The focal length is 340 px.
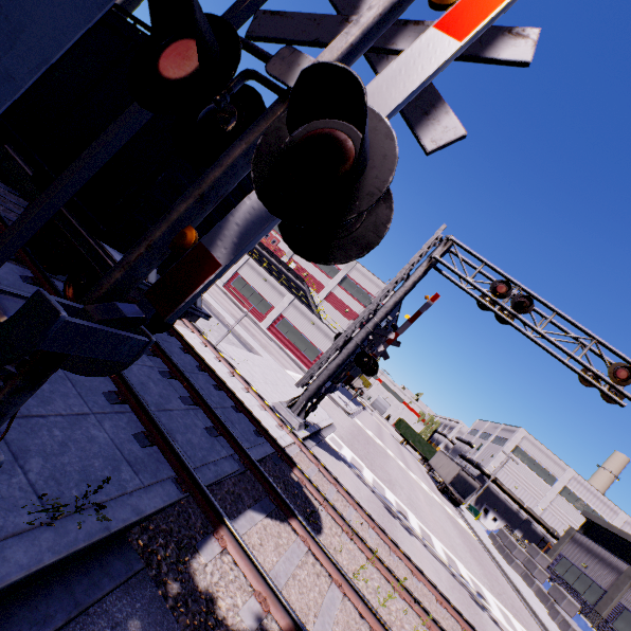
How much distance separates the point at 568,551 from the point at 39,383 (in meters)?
43.1

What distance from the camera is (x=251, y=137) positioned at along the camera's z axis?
207 cm

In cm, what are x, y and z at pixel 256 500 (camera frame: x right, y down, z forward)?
(-107, 335, 611)

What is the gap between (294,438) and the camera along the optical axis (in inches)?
420

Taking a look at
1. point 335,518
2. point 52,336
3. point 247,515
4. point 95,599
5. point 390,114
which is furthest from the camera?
point 335,518

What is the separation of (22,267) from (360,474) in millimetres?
14312

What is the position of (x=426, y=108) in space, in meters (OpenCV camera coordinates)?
(0.70, -1.31, 2.15)

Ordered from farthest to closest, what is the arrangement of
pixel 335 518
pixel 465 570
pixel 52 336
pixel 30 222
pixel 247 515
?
pixel 465 570
pixel 335 518
pixel 247 515
pixel 30 222
pixel 52 336

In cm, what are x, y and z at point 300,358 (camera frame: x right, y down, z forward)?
(-175, 476, 3749)

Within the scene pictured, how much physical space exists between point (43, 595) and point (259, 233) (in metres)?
3.33

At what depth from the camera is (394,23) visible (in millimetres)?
2311

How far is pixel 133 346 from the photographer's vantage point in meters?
2.24

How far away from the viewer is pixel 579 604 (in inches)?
1027

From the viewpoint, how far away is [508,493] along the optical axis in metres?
50.2

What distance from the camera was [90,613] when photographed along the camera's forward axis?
9.39ft

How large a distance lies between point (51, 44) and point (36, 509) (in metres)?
4.92

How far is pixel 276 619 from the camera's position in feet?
13.2

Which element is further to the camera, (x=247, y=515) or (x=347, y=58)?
(x=247, y=515)

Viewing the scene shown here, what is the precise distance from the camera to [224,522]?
451 centimetres

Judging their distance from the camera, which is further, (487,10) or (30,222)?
(30,222)

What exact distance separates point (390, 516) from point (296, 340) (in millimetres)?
25835

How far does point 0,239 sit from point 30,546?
3716mm

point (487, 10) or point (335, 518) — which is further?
point (335, 518)
